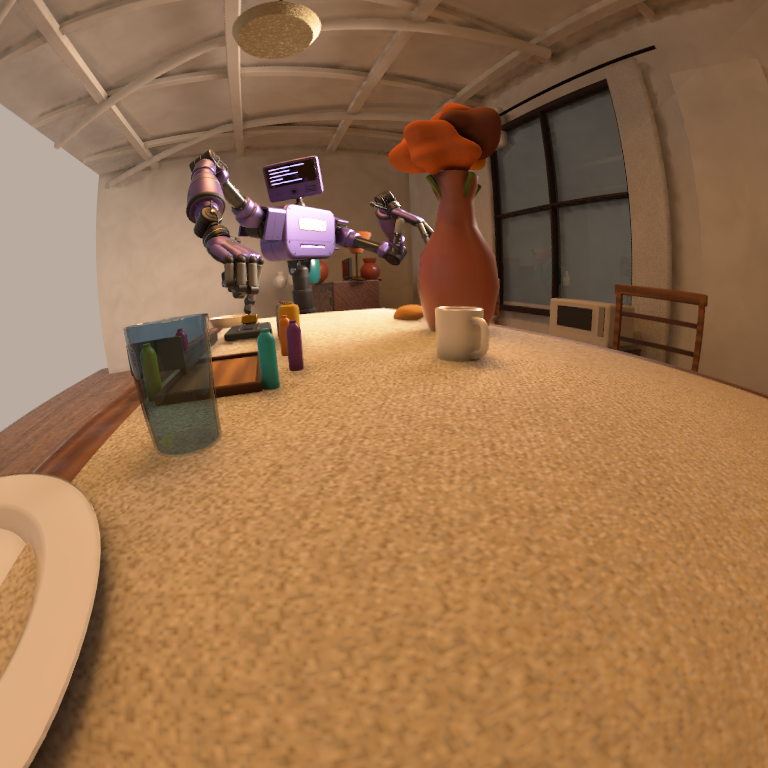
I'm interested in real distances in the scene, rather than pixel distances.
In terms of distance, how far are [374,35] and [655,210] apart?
2704 millimetres

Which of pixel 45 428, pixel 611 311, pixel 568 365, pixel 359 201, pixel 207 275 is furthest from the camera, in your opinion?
pixel 359 201

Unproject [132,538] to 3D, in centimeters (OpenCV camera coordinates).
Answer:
(-13.5, 8.3, 12.7)

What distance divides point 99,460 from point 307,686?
9.95 inches

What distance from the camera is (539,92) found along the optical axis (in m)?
1.921

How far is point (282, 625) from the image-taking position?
0.095 metres

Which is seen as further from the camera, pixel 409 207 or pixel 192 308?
pixel 409 207

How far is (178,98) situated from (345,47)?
1.898m

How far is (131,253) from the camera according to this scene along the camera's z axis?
3.733m

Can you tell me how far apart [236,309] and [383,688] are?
5.199 m

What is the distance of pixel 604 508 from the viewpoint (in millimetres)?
145

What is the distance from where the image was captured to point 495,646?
0.274ft

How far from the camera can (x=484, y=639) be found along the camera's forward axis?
87 millimetres

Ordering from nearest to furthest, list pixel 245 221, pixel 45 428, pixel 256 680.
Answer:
pixel 256 680, pixel 245 221, pixel 45 428

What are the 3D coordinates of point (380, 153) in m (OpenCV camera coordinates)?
(-0.059, -3.894, 4.650)

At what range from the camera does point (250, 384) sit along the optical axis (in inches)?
14.41

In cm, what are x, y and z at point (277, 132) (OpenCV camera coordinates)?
(-143.7, -339.4, 339.8)

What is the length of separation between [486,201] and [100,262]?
18.146ft

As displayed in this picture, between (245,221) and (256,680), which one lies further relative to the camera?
(245,221)

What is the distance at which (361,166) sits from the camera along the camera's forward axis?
4.621 meters

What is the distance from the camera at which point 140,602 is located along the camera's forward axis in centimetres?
9.1

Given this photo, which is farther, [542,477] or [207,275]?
[207,275]

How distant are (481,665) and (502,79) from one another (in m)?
4.249
